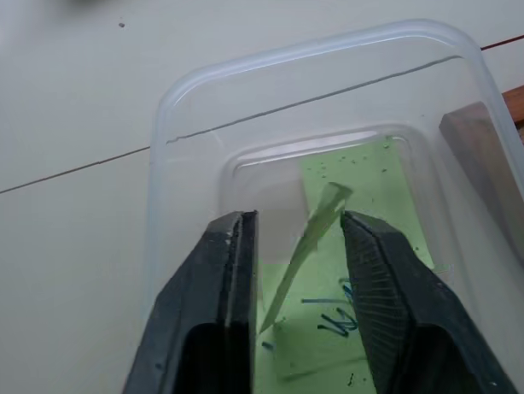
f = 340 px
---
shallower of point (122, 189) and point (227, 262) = point (227, 262)
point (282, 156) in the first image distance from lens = 17.6 cm
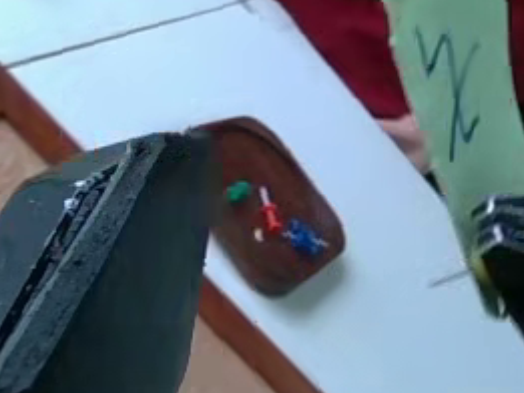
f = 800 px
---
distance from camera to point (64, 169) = 8.4 cm
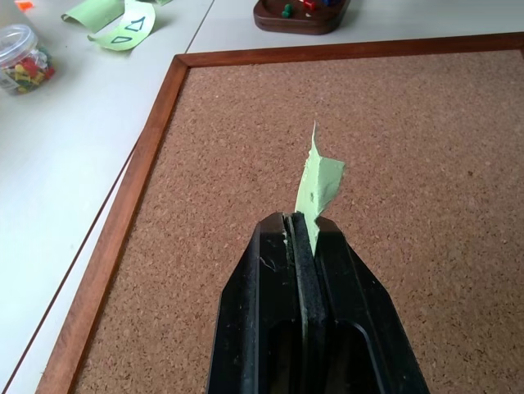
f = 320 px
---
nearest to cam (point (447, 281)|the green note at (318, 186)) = the green note at (318, 186)
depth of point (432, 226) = 17.1 cm
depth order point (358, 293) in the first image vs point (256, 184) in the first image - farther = point (256, 184) in the first image
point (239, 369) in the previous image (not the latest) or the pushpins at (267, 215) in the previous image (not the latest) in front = point (239, 369) in the previous image (not the latest)
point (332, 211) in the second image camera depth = 44.4 cm
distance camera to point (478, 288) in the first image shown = 13.8 cm
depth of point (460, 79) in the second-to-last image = 15.7 cm
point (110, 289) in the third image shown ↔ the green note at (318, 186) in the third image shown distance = 15.5 cm
